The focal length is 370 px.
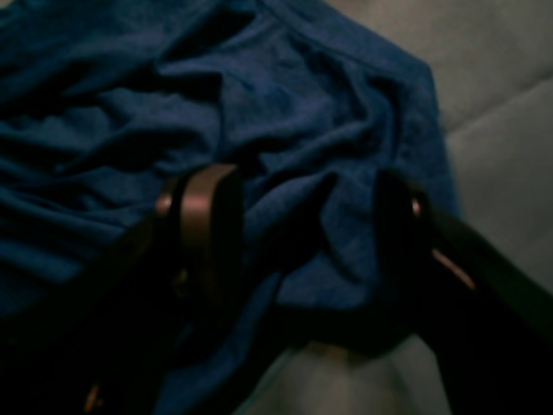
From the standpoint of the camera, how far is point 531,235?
5.59 inches

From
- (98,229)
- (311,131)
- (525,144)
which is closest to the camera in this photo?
(525,144)

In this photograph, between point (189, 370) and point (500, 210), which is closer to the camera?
point (500, 210)

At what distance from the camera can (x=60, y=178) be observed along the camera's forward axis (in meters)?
0.265

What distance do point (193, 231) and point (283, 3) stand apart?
0.582 ft

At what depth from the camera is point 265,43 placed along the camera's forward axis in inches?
8.50

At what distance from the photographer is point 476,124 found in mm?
158

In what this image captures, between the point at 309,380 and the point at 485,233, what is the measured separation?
0.345ft

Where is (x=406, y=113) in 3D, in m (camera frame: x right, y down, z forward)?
(0.059, -0.042, 0.164)

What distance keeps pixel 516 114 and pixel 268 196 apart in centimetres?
11.2

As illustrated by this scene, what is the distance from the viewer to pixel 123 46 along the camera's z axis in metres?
0.257

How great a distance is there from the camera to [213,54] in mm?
229

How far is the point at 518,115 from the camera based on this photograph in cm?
15.1

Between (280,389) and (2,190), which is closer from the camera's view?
(280,389)

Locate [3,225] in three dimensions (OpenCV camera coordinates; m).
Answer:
(-0.197, 0.013, 0.284)

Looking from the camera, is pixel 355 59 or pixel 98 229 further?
pixel 98 229

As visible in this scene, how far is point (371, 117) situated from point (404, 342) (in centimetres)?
10.3

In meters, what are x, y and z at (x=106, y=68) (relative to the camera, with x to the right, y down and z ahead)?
(-0.113, -0.093, 0.259)

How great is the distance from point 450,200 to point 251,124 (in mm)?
104

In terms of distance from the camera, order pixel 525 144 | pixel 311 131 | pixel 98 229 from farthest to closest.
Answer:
pixel 98 229 > pixel 311 131 > pixel 525 144

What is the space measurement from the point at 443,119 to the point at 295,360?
0.438ft

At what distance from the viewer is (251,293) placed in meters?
0.169

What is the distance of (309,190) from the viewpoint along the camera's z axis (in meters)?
0.153
